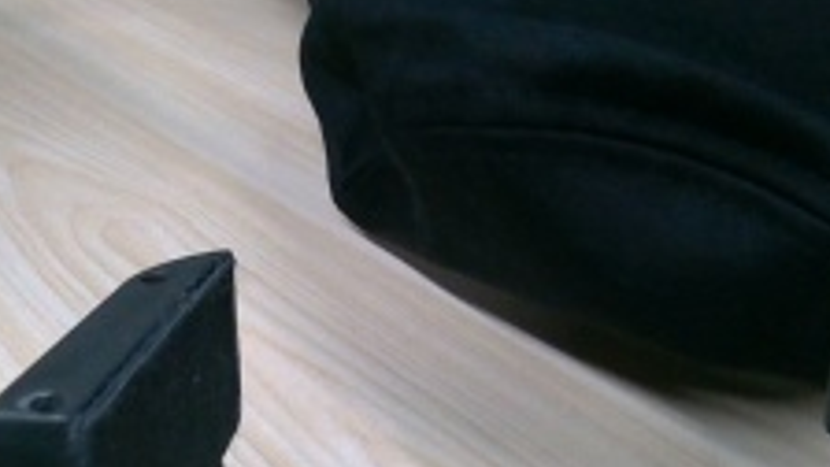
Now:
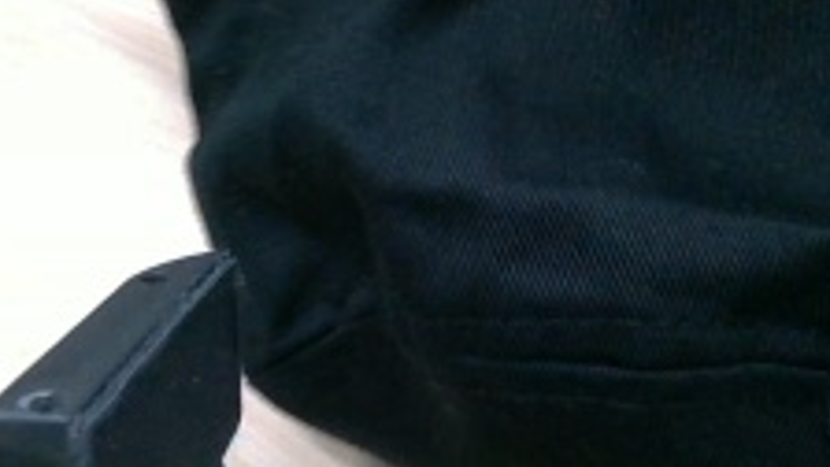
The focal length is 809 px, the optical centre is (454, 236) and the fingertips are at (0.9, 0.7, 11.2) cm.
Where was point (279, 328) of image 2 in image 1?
[346, 161]
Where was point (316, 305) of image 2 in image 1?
[365, 143]
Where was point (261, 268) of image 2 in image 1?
[332, 117]
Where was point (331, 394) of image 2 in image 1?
[379, 206]
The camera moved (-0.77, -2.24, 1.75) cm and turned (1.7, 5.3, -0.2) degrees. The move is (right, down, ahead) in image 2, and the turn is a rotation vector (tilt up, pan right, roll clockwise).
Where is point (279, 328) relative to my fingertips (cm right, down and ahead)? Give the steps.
Match in image 1: (346, 161)
Lens distortion: small
With the camera's turn undone = (346, 161) rotated by (-1.7, -5.3, 0.2) degrees = (269, 184)
Parallax in y = 184 - 328 = -144 px
Pixels from centre = 184 - 236 = -52 px
Depth = (focal length * move down - pixels from centre * move ahead) / parallax = (809 * (-2.24) - (-52) * 1.75) / (-144) = (-1812.16 - (-91)) / (-144) = -1721.16 / (-144) = 12.0 cm
Right of the camera = (x - centre x) * depth / focal length = (279 - 454) * 12.0 / 809 = -2.6 cm
Down from the camera = (y - centre y) * depth / focal length = (328 - 236) * 12.0 / 809 = 1.4 cm
Offset = (right, down, depth) - fingertips = (-2.6, 1.4, 12.0) - (0.9, 0.7, 11.2) = (-3.5, 0.7, 0.8) cm
Between the fingers? maybe
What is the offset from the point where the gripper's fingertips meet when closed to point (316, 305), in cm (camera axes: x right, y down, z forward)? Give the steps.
Match in image 1: (365, 143)
Lens distortion: small
With the camera's turn undone = (365, 143) rotated by (-1.7, -5.3, 0.2) degrees = (289, 166)
Parallax in y = 166 - 305 = -139 px
Pixels from centre = 166 - 236 = -70 px
Depth = (focal length * move down - pixels from centre * move ahead) / parallax = (809 * (-2.24) - (-70) * 1.75) / (-139) = (-1812.16 - (-122.5)) / (-139) = -1689.66 / (-139) = 12.2 cm
Right of the camera = (x - centre x) * depth / focal length = (316 - 454) * 12.2 / 809 = -2.1 cm
Down from the camera = (y - centre y) * depth / focal length = (305 - 236) * 12.2 / 809 = 1.0 cm
Offset = (right, down, depth) - fingertips = (-2.1, 1.0, 12.2) - (0.9, 0.7, 11.2) = (-3.0, 0.3, 1.0) cm
Between the fingers? maybe
